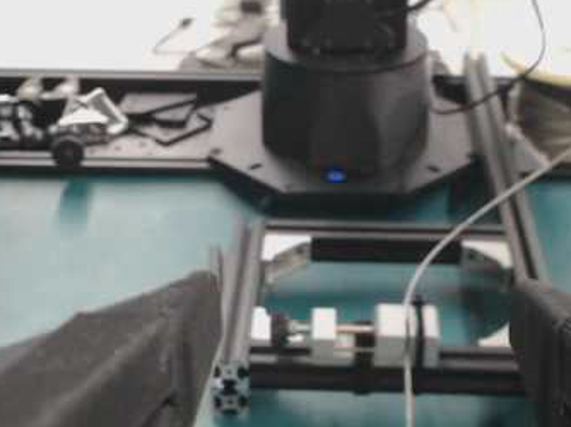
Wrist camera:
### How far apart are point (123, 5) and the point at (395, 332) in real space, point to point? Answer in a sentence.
They're about 710 millimeters apart.

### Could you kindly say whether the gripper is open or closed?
It is open.

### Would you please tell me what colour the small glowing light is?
Blue

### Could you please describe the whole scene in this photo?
A dark robot base sits on an octagonal plate at the back of a workspace with a teal surface. In front of it is a frame made of dark metal rails with white brackets and a small white mechanism, and a pale cable runs across the right side. Dark gripper fingers show at the lower left and right edges, and assorted small parts lie in a tray at the upper left.

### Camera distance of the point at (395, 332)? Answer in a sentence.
The depth is 558 millimeters.

